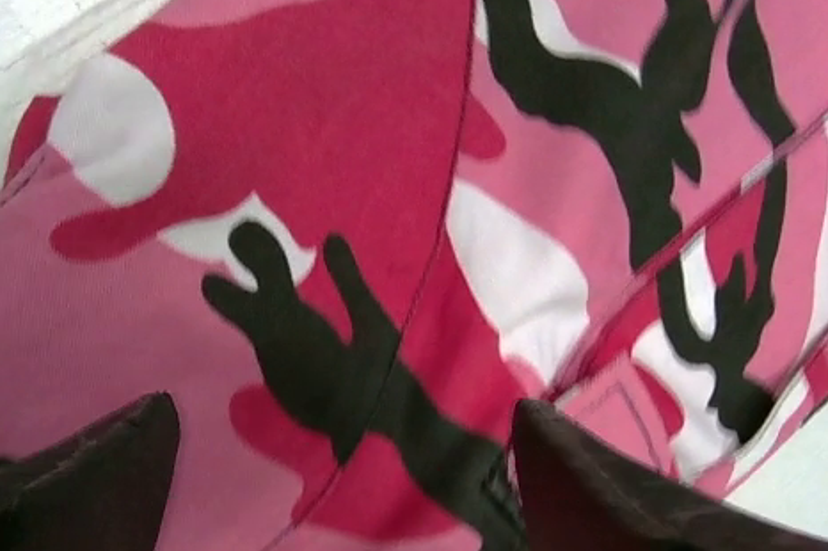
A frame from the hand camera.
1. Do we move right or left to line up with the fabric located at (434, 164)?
The answer is right.
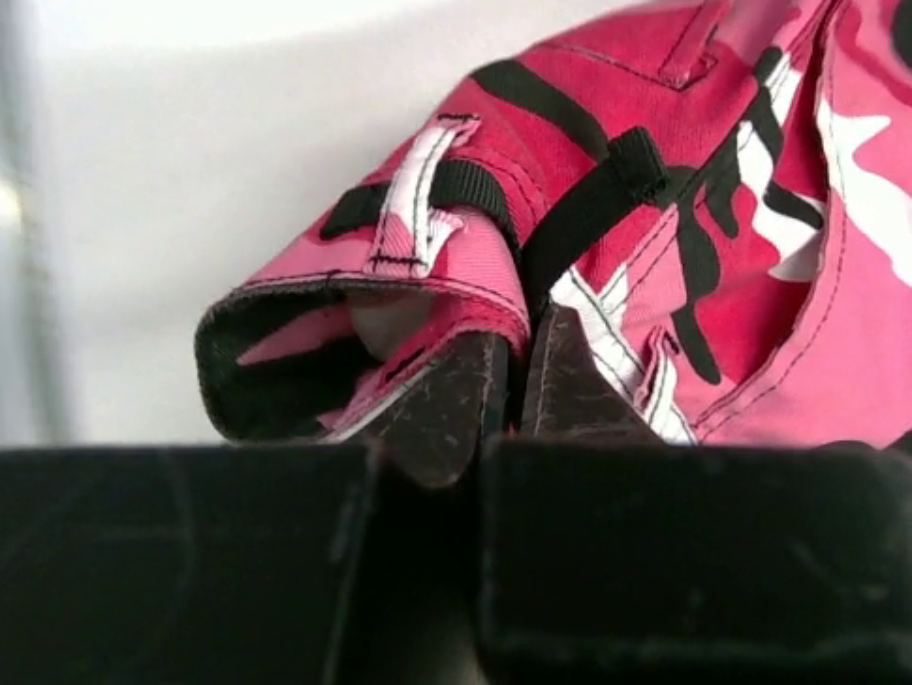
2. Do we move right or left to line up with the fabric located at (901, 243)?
The answer is right.
